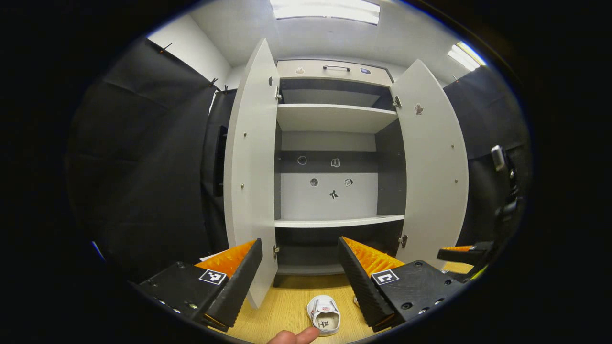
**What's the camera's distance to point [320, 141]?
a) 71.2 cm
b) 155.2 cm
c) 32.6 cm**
a

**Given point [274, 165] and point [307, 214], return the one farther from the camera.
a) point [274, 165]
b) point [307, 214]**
b

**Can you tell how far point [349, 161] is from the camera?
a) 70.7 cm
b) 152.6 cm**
a

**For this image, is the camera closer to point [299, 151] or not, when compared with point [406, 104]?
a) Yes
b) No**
b

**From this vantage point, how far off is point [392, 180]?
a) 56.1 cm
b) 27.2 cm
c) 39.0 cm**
a

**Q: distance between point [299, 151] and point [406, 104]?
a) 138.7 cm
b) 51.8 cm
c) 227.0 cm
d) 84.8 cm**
b

